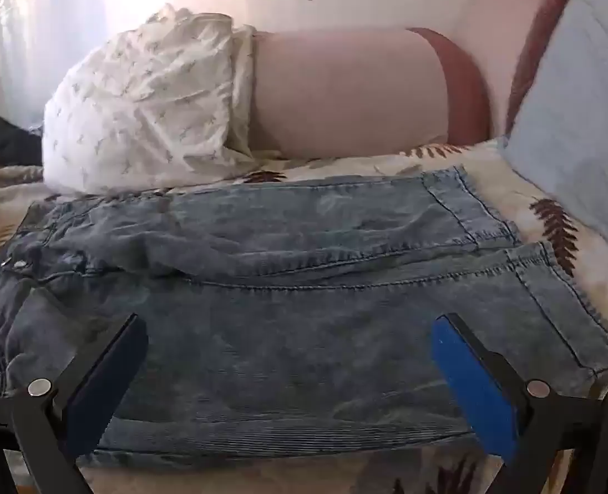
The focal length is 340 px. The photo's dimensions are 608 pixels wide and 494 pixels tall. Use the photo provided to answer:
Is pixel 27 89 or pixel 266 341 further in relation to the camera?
pixel 27 89

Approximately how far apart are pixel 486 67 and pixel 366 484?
0.701m

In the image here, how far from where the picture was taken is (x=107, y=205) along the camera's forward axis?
380 mm

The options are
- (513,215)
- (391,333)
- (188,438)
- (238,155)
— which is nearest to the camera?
(188,438)

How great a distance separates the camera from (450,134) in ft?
1.759

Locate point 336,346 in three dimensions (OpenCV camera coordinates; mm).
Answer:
(24, 73, 242)

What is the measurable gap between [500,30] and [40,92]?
3.978 ft

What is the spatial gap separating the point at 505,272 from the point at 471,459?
179 mm

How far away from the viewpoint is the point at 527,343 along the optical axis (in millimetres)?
212

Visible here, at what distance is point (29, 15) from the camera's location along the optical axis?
56.5cm

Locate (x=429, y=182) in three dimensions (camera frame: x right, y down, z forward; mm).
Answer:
(164, -81, 418)

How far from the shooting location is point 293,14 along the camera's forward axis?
662mm

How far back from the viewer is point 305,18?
2.191 ft

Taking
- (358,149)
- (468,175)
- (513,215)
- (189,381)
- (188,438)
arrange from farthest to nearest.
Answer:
(358,149)
(468,175)
(513,215)
(189,381)
(188,438)

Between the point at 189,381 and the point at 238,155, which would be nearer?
the point at 189,381

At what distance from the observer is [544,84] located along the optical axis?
1.271 feet

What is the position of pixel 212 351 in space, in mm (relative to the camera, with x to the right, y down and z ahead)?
(-68, 80, 244)

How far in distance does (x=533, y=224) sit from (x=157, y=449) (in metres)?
0.424

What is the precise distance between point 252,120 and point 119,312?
371mm

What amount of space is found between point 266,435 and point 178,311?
0.154 meters

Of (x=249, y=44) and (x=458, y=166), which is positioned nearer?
(x=458, y=166)

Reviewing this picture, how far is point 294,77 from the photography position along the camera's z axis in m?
0.508

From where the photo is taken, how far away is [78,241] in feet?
0.954
